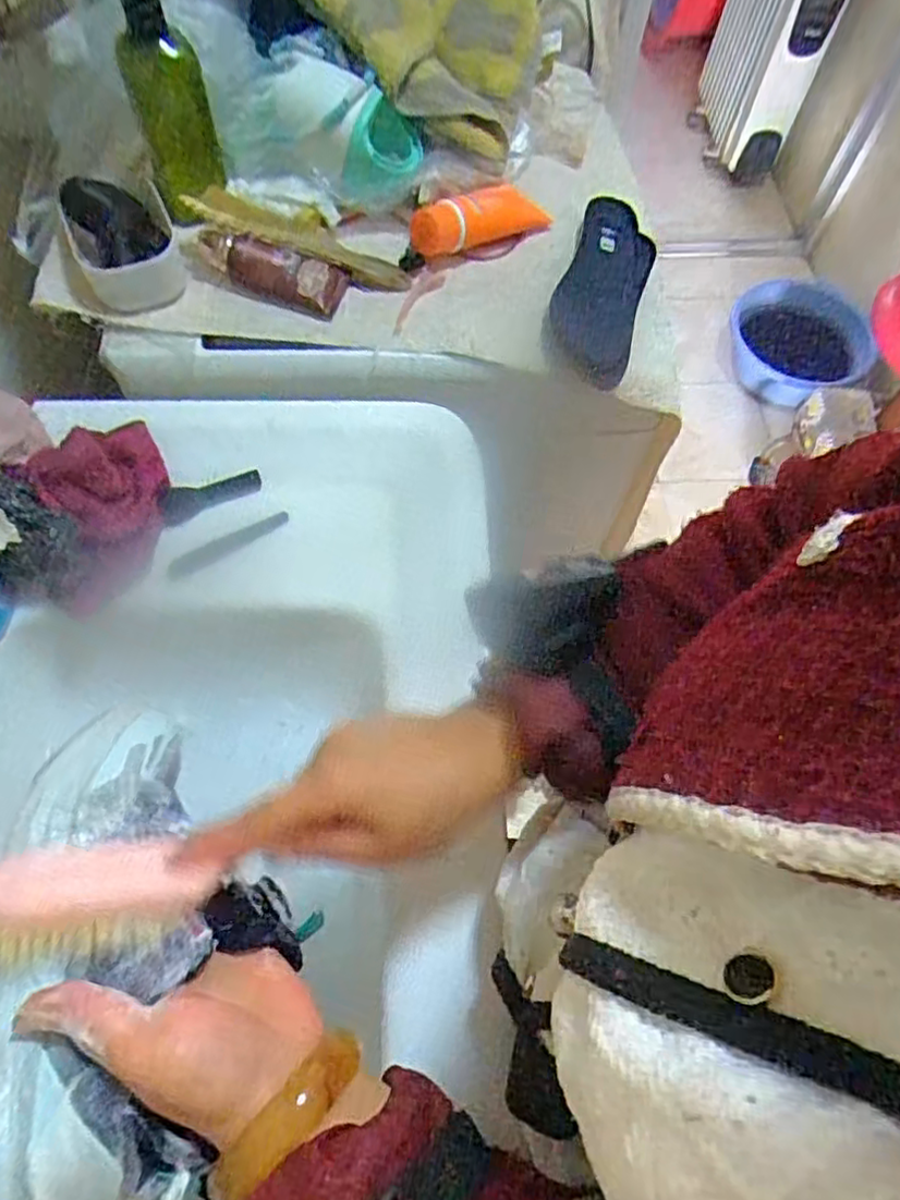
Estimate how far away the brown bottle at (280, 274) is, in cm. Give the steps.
Edge pixels: (193, 246), (344, 296)
Real size ≈ 12.8 cm
Size in pixels = √((344 − 193)² + (296 − 246)²) = 159 px
Focal length ≈ 700 px
Distance from the camera = focal length × real size / size in pixels = 700 × 12.8 / 159 = 56.4 cm
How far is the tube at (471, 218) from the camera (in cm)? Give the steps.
Edge pixels: (411, 249), (545, 211)
Real size ≈ 12.0 cm
Size in pixels = √((545 − 411)² + (249 − 211)²) = 139 px
Distance from the camera = focal length × real size / size in pixels = 700 × 12.0 / 139 = 60.4 cm
